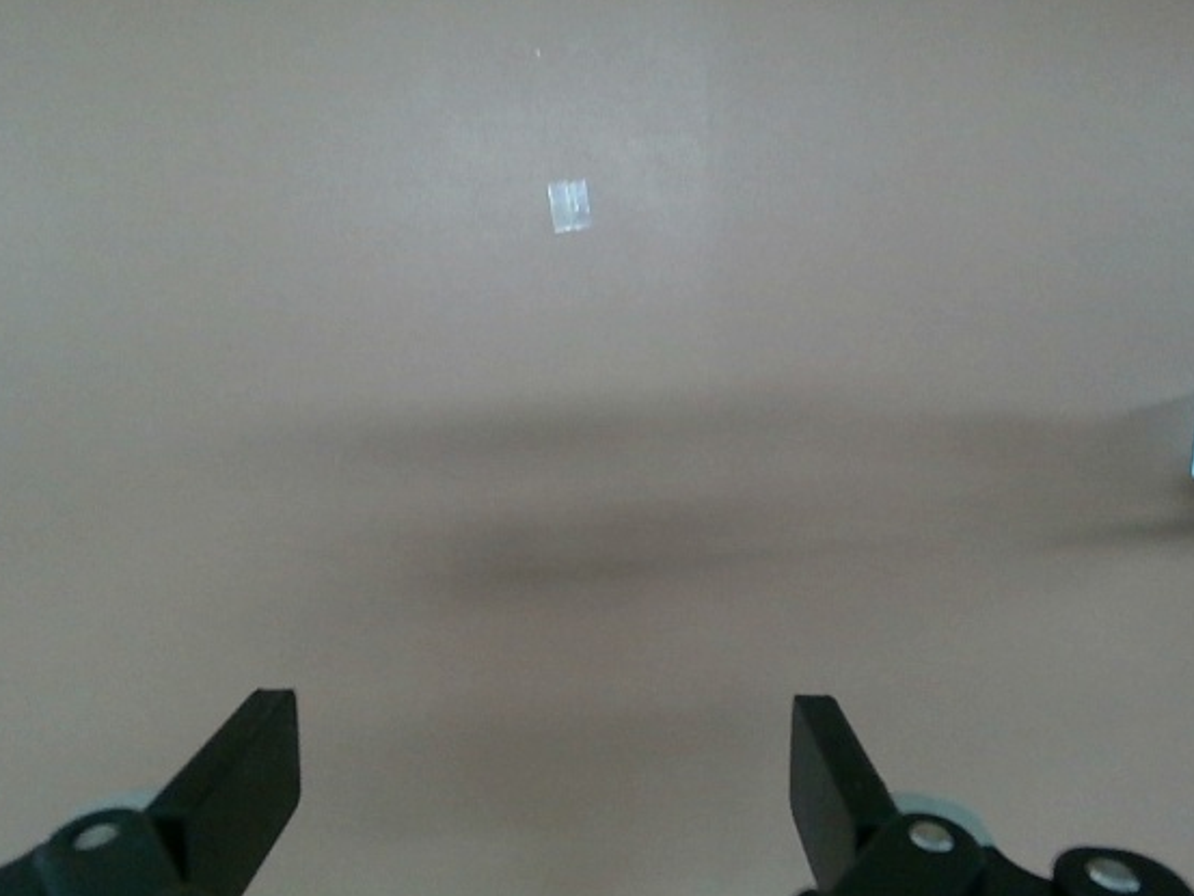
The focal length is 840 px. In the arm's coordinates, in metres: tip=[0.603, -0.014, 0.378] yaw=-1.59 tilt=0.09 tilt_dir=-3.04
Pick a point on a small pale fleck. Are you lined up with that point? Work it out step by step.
Small pale fleck: at (573, 216)
Going straight down, the gripper lands at: (578, 387)
Error right in the picture ≈ -0.001 m
Error up in the picture ≈ 0.108 m
Picture right, in the arm's axes = (cos(yaw), sin(yaw)) = (cos(-1.59), sin(-1.59)) = (-0.019, -1.000)
Picture up, in the arm's axes = (-sin(yaw), cos(yaw)) = (1.000, -0.019)
Move = error right * picture right + error up * picture up = -0.001 * (-0.019, -1.000) + 0.108 * (1.000, -0.019) = (0.108, -0.001) m
New position = tip + move = (0.603, -0.014) + (0.108, -0.001) = (0.711, -0.015) m
Distance to move = sqrt(0.108^2 + (-0.001)^2) = 0.108 m
Lined up (within 0.02 m)? 0.108 >= 0.02, so no
